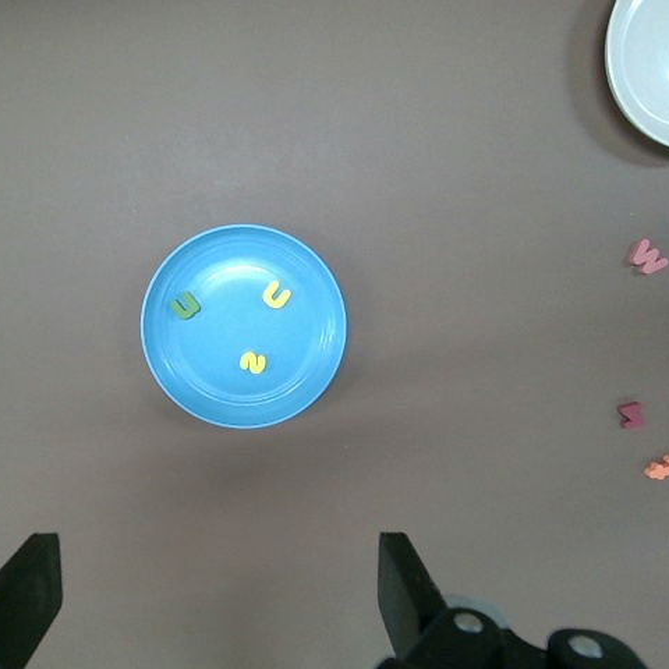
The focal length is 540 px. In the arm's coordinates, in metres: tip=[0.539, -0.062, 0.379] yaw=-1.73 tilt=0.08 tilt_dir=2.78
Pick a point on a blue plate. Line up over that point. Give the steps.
Blue plate: at (240, 349)
Going straight down, the gripper lands at: (251, 339)
Gap right in the image: about -0.012 m
Gap up in the image: about -0.010 m
Image right, in the arm's axes = (cos(yaw), sin(yaw)) = (cos(-1.73), sin(-1.73)) = (-0.159, -0.987)
Image up, in the arm's axes = (-sin(yaw), cos(yaw)) = (0.987, -0.159)
Move = gap right * image right + gap up * image up = -0.012 * (-0.159, -0.987) + (-0.010) * (0.987, -0.159) = (-0.008, 0.013) m
Goal = tip + move = (0.539, -0.062) + (-0.008, 0.013) = (0.531, -0.049) m
Distance to move = sqrt((-0.008)^2 + 0.013^2) = 0.015 m
Lined up already (within 0.02 m)? 0.015 < 0.02, so yes
